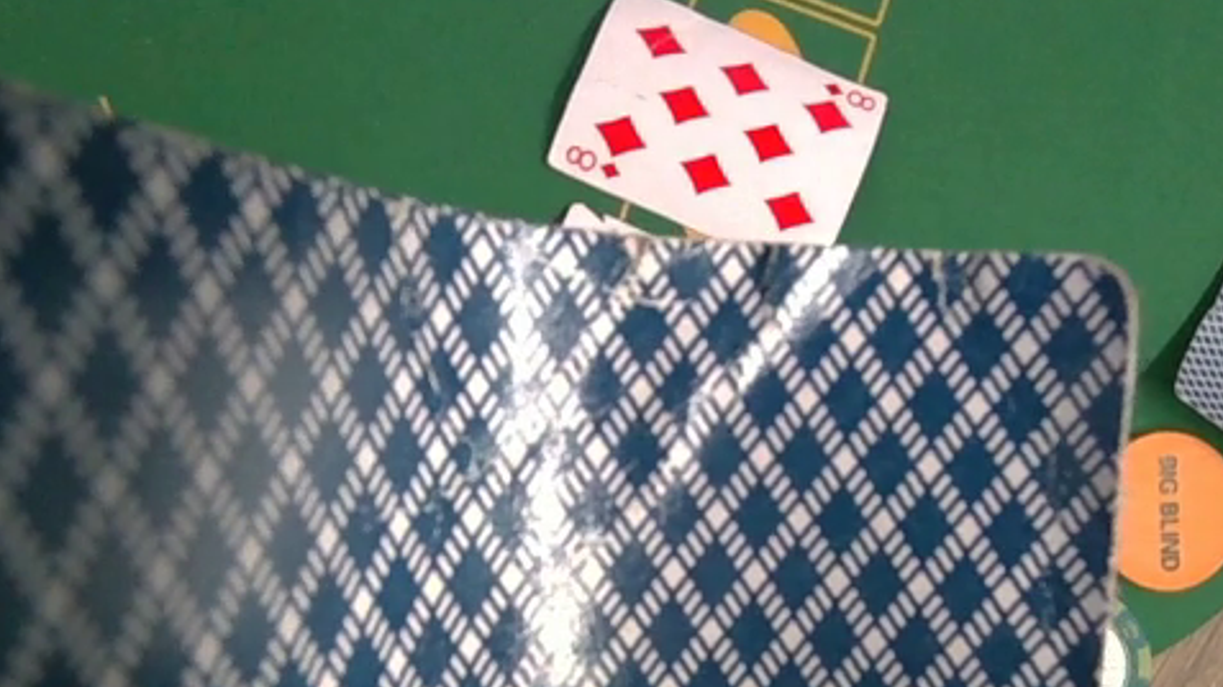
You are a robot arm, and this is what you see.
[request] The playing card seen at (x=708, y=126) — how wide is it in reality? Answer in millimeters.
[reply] ~58mm.
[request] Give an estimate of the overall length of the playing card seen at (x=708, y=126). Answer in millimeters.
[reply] ~85mm.
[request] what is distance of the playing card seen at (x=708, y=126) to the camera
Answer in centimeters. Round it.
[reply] ~29cm.
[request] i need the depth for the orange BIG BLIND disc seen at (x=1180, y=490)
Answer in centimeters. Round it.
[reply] ~30cm.
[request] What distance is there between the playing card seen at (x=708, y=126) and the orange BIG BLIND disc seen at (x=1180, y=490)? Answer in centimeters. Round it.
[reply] ~18cm.
